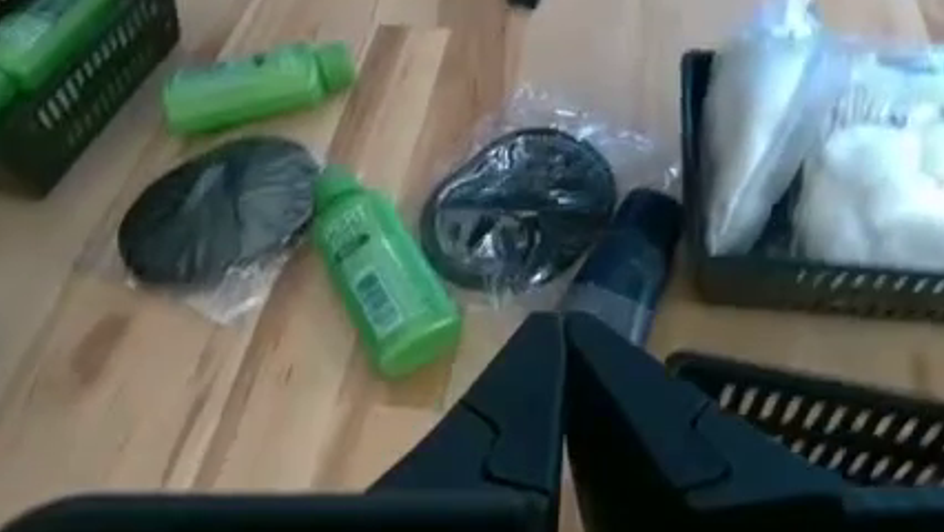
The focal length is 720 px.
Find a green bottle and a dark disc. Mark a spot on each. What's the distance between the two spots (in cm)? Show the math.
Green bottle: at (406, 315), depth ≈ 27.8 cm
Dark disc: at (218, 216), depth ≈ 33.4 cm
Gap in the image plane ≈ 10.3 cm
Depth gap = 33.4 - 27.8 = 5.6 cm
Distance = √(gap in the image plane² + depth gap²) = √(10.3² + 5.6²) = 11.7 cm
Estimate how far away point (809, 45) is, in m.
0.259
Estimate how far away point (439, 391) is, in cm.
28.5
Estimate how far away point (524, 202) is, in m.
0.328
